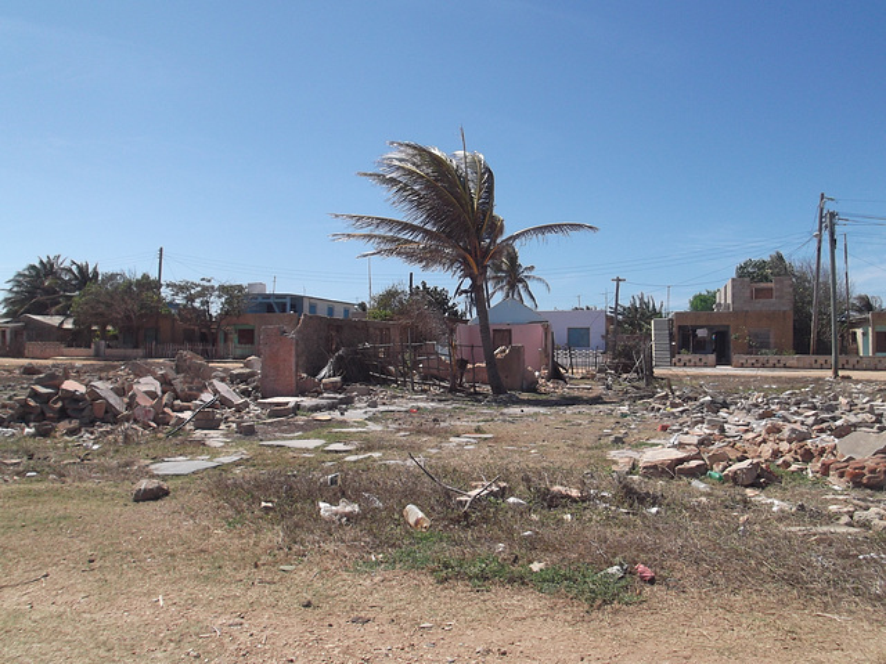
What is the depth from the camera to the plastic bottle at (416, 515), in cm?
460.9
